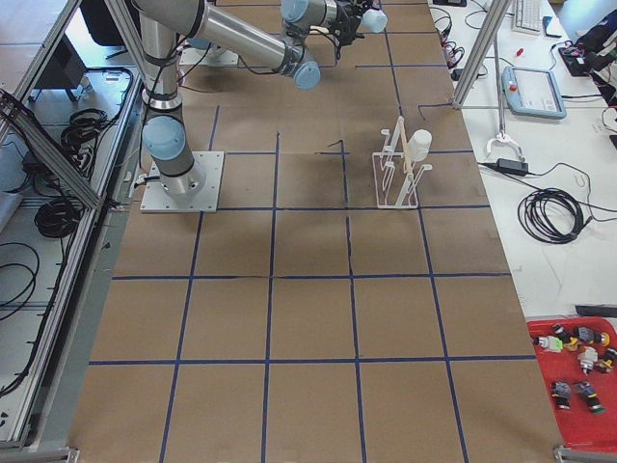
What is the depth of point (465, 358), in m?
0.943
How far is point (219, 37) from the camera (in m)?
0.819
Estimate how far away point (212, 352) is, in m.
0.958
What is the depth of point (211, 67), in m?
1.529
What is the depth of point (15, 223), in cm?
190.8
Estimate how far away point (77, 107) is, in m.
2.344
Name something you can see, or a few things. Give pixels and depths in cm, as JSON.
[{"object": "white ikea cup", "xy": [419, 145], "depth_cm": 112.0}, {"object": "red parts bin", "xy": [579, 427], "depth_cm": 92.1}, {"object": "black power adapter", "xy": [508, 166], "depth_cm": 133.4}, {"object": "white keyboard", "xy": [529, 20], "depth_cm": 176.6}, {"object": "white wire cup rack", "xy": [396, 177], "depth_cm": 123.7}, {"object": "coiled black cable", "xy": [551, 215], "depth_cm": 124.2}]
